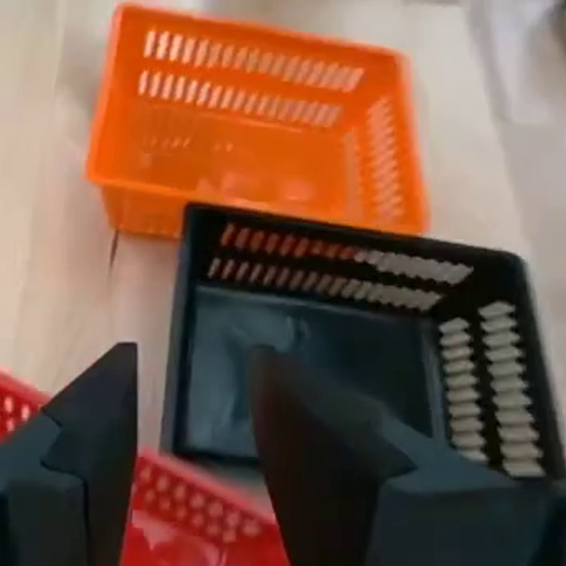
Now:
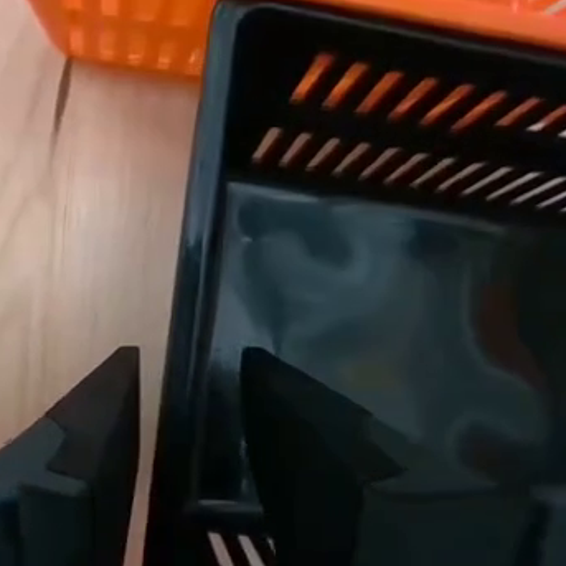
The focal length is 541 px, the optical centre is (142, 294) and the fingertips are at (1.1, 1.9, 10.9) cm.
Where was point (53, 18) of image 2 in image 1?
[113, 215]
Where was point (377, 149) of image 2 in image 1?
[265, 267]
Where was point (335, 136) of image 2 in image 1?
[245, 261]
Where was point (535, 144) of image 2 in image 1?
[343, 263]
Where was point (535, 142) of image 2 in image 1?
[343, 263]
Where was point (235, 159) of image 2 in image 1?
[198, 274]
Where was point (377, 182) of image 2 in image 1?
[272, 284]
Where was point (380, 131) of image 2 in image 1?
[264, 258]
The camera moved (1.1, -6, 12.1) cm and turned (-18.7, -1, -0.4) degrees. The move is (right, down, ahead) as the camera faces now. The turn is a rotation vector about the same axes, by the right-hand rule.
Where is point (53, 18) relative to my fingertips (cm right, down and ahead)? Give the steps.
Same point in image 1: (113, 215)
Lens distortion: small
Without the rotation = (113, 215) rotated by (18.7, 1, 0.4) degrees = (121, 18)
Shift in x = 121 - 53 = 68 px
Pixels from centre = 121 - 142 = -21 px
Depth = (focal length * move right - pixels from centre * move ahead) / shift = (541 * 1.1 - (-21) * 12.1) / 68 = (595.1 - (-254.1)) / 68 = 849.2 / 68 = 12.5 cm
Right of the camera = (x - centre x) * depth / focal length = (53 - 142) * 12.5 / 541 = -2.1 cm
Down from the camera = (y - centre y) * depth / focal length = (18 - 294) * 12.5 / 541 = -6.4 cm
Offset = (right, down, depth) - fingertips = (-2.1, -6.4, 12.5) - (1.1, 1.9, 10.9) = (-3.2, -8.3, 1.6) cm
Is that point where the fingertips would close? no
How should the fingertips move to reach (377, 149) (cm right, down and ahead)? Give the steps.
Same point in image 1: (265, 267)
Lens distortion: small
Without the rotation = (265, 267) rotated by (18.7, 1, 0.4) degrees = (285, 81)
Shift in x = 285 - 377 = -92 px
Pixels from centre = 285 - 142 = 143 px
Depth = (focal length * move right - pixels from centre * move ahead) / shift = (541 * 1.1 - 143 * 12.1) / (-92) = (595.1 - 1730.3) / (-92) = -1135.2 / (-92) = 12.3 cm
Right of the camera = (x - centre x) * depth / focal length = (377 - 142) * 12.3 / 541 = 5.3 cm
Down from the camera = (y - centre y) * depth / focal length = (149 - 294) * 12.3 / 541 = -3.3 cm
Offset = (right, down, depth) - fingertips = (5.3, -3.3, 12.3) - (1.1, 1.9, 10.9) = (4.2, -5.2, 1.4) cm
Is that point where the fingertips would close? no
